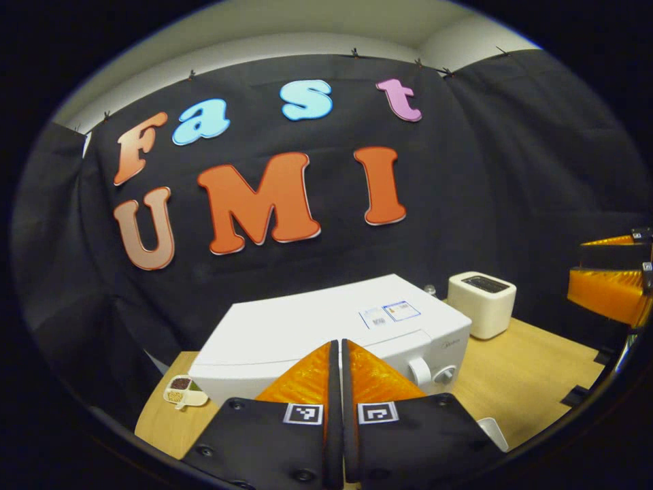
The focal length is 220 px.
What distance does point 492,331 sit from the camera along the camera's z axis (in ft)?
1.258

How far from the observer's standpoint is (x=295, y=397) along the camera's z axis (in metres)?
0.079

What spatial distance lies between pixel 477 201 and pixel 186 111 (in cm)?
114.4

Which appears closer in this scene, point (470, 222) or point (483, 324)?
point (483, 324)

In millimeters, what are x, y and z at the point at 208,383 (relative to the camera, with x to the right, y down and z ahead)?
(-131, 170, 164)

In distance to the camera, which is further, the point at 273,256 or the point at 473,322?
the point at 273,256

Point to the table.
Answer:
(530, 367)

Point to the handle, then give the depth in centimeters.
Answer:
(420, 371), 18.1 centimeters

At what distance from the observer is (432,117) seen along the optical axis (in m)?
0.661

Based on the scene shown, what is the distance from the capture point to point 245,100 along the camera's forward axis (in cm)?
56.4

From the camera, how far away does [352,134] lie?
0.641 m

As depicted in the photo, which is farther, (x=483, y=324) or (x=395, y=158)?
(x=395, y=158)

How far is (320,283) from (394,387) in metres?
0.621

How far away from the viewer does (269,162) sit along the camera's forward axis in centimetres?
60.7

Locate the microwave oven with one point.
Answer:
(332, 333)

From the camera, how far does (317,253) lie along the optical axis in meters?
0.684

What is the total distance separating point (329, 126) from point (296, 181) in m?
0.250

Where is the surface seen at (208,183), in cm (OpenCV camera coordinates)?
(-36.5, -21.7, 57.7)

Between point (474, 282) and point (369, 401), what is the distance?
1.820 ft

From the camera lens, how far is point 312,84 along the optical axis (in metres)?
0.590
